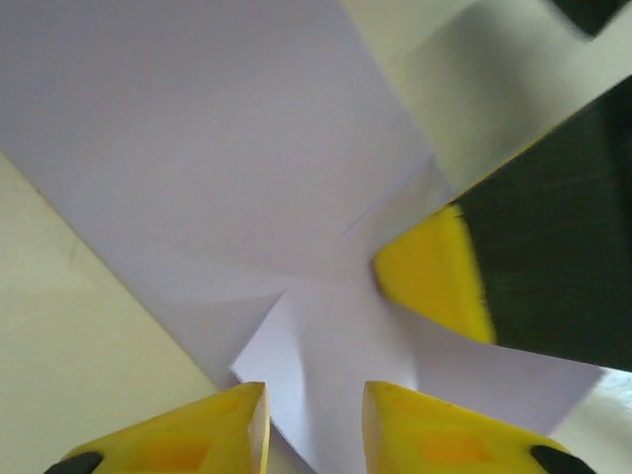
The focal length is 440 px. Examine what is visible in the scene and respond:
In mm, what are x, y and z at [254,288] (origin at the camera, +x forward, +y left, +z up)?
(123, 17, -15)

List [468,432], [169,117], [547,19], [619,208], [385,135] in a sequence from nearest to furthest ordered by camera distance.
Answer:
[468,432], [619,208], [169,117], [385,135], [547,19]

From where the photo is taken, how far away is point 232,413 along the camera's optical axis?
0.250 ft

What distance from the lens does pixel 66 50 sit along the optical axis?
4.08 inches

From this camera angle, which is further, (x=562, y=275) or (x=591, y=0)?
(x=591, y=0)

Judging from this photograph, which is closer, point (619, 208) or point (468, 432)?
point (468, 432)

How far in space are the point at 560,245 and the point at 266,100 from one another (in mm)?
84

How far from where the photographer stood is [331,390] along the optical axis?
0.13 meters

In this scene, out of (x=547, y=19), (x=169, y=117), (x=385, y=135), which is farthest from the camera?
(x=547, y=19)

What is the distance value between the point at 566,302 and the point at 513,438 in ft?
0.14

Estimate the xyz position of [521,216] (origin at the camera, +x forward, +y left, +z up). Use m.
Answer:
(0.099, -0.046, 0.005)

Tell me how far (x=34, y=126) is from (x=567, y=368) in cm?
20.1

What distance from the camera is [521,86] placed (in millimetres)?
167

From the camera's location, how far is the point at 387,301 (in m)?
0.14

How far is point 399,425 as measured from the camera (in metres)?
0.07

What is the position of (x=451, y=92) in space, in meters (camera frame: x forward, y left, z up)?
(0.153, -0.047, 0.050)

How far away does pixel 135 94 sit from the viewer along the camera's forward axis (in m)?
0.11

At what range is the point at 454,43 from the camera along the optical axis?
0.504 ft

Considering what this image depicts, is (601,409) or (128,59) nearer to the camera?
(128,59)

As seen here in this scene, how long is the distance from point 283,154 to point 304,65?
0.091 ft

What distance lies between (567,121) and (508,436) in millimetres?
69

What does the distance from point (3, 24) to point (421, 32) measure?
119 mm

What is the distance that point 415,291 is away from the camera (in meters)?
0.12
